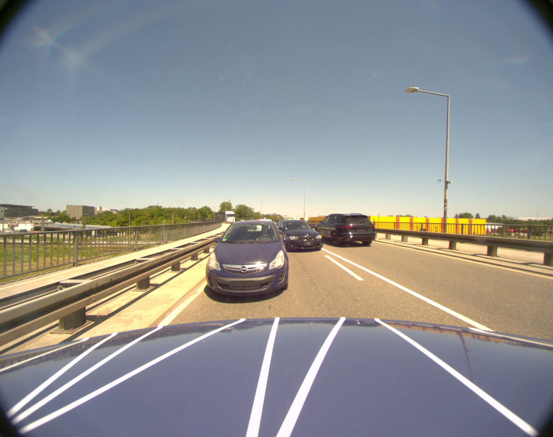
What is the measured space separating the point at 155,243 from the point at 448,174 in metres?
16.1

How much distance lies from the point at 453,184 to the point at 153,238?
16084mm

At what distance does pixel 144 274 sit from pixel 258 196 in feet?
203

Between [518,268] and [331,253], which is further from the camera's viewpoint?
[331,253]

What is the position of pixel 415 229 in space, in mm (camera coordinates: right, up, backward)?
(9397, -579, -13186)

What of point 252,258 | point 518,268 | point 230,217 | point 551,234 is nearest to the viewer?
point 252,258

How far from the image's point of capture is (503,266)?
5740mm

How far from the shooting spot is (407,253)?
8.43 meters

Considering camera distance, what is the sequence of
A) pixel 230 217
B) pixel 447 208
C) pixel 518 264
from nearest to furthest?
pixel 518 264 → pixel 447 208 → pixel 230 217

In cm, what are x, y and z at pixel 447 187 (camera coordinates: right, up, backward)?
(975, 191, -1118)

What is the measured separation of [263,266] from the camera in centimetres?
361

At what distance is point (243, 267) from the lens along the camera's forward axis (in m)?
3.50

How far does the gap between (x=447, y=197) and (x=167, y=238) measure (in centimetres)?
1566

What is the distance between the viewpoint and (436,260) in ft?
23.1

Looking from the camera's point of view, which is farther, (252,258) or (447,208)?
(447,208)

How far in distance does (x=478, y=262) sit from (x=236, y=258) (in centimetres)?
770

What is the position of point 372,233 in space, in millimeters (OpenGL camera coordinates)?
(4351, -585, -8881)

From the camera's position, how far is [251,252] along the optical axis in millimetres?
4169

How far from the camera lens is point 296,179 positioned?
36306mm

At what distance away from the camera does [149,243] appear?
8518mm

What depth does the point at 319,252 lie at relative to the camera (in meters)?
8.89

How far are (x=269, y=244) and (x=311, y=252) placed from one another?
4.09 metres

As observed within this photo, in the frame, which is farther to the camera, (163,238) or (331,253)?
(163,238)
